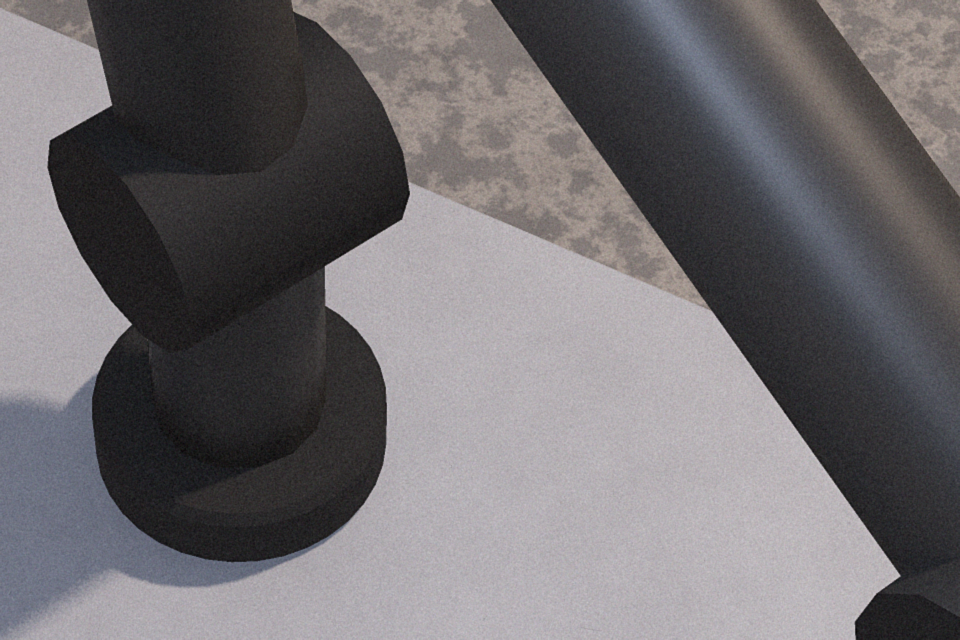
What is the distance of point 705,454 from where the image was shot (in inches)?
52.37

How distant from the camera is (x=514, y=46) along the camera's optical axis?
2.474 m

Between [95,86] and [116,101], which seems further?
[95,86]

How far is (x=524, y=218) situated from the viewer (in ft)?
7.787

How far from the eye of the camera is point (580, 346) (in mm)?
1361

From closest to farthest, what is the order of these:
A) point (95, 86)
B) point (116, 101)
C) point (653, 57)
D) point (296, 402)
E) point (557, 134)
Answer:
point (653, 57) → point (116, 101) → point (296, 402) → point (95, 86) → point (557, 134)

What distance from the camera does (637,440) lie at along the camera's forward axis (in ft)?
4.375

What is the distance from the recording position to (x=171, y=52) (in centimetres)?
109.3

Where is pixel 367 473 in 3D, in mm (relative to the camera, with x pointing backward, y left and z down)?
(-1291, 46, 63)

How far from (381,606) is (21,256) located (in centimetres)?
23.8

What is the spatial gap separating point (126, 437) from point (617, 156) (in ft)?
1.607

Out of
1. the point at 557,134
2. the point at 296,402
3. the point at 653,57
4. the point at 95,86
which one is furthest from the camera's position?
the point at 557,134

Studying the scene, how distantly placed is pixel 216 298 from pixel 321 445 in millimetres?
158

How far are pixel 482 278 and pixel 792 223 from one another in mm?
576

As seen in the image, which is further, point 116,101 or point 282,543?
point 282,543

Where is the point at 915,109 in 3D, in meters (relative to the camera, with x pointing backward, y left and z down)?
(-2.450, -0.340, -0.164)

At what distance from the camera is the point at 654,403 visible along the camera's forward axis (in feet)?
4.412

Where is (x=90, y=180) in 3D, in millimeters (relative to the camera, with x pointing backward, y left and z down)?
(-1150, 143, -51)

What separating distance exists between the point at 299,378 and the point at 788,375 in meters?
0.449

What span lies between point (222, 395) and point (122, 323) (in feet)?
0.457

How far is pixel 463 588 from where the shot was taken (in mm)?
1288

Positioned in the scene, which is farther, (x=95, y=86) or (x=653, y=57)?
(x=95, y=86)

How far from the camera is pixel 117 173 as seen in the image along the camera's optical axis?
1.123 m
